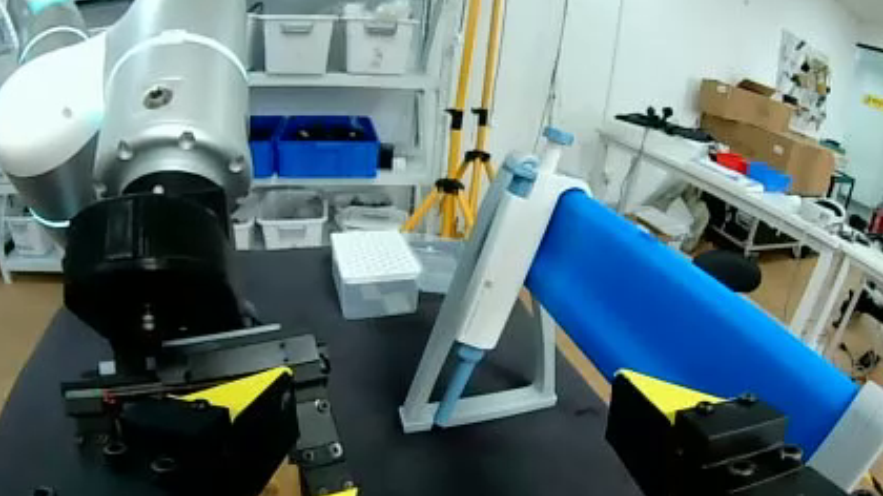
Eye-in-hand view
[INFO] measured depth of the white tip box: 55cm
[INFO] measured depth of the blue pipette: 26cm
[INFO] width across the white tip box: 11cm
